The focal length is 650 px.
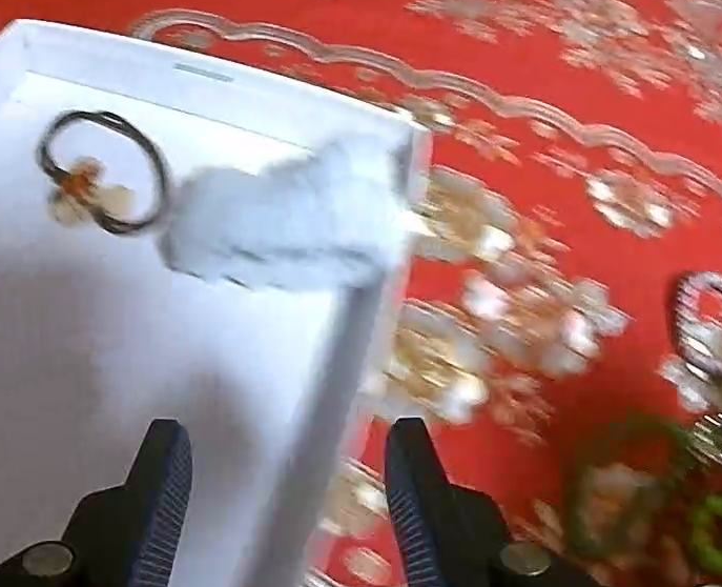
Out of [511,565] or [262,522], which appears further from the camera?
[262,522]

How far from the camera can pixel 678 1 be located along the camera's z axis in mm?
479

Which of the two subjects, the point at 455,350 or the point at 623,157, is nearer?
the point at 455,350

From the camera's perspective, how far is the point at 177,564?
0.625 feet

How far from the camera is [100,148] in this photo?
26.9 cm

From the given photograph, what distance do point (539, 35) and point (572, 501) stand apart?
0.970 feet

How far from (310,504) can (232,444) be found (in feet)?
0.126

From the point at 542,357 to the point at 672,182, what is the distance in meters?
0.158

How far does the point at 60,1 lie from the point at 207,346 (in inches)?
9.78

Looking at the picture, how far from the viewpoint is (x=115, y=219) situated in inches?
9.70

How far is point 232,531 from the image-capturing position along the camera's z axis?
0.656ft

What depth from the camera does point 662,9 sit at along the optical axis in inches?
18.13

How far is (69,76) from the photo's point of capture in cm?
28.4

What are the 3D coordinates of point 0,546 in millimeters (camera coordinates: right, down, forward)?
(-116, 85, 177)

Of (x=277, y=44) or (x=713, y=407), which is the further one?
(x=277, y=44)

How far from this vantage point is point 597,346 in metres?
0.271

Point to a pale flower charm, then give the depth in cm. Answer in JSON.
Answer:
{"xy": [102, 183], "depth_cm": 25.6}

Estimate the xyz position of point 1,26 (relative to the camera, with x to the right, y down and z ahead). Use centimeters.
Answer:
(-20.6, -15.5, 31.0)
